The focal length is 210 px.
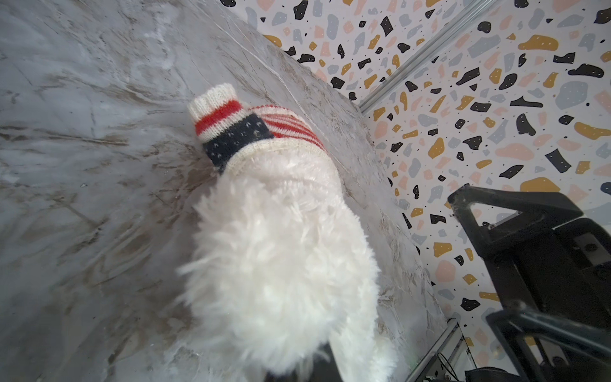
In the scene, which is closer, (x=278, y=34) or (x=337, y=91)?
(x=278, y=34)

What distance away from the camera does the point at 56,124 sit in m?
0.183

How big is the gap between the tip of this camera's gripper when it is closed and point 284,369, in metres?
0.031

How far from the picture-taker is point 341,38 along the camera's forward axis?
61.1 centimetres

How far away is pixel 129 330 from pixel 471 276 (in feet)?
2.496

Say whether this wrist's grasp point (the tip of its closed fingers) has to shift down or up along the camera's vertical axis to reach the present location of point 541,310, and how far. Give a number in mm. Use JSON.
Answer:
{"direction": "down", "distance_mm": 20}

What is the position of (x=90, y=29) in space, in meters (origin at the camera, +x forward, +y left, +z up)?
(0.236, 0.231, 0.176)

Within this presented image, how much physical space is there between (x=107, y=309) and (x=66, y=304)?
23 mm

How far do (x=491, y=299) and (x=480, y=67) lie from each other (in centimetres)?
61.5

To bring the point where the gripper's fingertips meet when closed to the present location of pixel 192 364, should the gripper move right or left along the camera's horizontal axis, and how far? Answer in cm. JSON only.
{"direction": "left", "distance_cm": 9.1}

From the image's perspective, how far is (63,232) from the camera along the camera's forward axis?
16.0cm

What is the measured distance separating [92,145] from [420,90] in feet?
2.805

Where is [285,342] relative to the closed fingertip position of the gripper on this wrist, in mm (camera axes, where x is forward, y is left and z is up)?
(-26, 4, 9)

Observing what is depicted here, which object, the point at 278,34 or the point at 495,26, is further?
the point at 495,26

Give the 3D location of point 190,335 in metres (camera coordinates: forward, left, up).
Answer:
(0.187, 0.097, -0.109)

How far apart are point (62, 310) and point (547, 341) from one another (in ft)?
0.906

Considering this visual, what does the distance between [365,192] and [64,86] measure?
1.702 feet

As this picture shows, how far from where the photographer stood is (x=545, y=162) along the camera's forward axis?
0.533m

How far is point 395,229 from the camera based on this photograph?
576mm

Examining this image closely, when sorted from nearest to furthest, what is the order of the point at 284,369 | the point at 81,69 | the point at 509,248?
1. the point at 284,369
2. the point at 509,248
3. the point at 81,69

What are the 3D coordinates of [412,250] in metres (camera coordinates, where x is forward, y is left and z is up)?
(0.601, -0.312, -0.129)

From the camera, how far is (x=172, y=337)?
178 mm

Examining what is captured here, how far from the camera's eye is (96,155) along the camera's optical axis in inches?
7.60

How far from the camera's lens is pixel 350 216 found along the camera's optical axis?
10.8 cm

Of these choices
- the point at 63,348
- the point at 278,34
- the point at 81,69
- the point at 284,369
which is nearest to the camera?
the point at 284,369

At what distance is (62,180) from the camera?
0.562 ft

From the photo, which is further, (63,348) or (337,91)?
(337,91)
